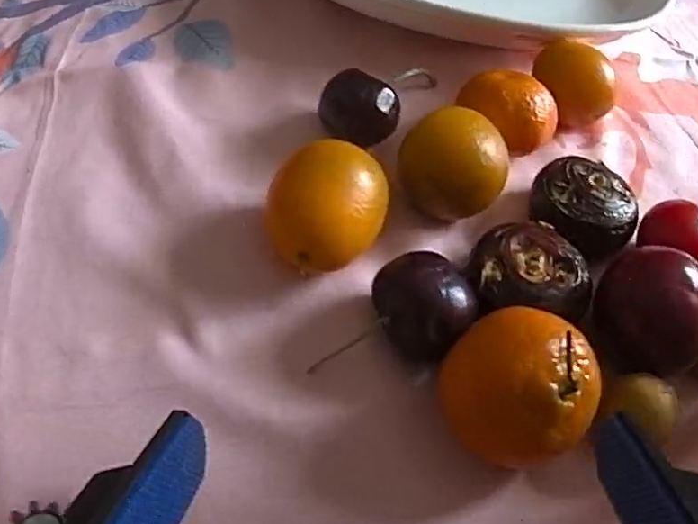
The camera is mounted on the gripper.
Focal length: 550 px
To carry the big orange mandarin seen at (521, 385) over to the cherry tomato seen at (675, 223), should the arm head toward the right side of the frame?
Yes.
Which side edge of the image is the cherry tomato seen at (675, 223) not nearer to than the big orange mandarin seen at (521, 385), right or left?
Left.
